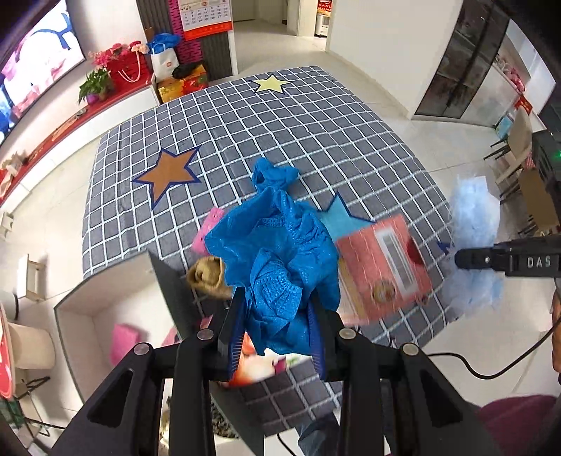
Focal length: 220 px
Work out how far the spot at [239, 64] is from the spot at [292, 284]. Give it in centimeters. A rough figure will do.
about 230 cm
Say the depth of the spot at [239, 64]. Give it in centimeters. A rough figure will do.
about 157 cm
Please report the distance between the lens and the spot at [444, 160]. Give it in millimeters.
about 1177 mm
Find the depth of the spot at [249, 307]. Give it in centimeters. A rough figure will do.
about 10 cm
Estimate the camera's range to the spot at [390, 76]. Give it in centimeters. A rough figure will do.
about 125 cm
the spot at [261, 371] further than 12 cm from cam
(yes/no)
yes
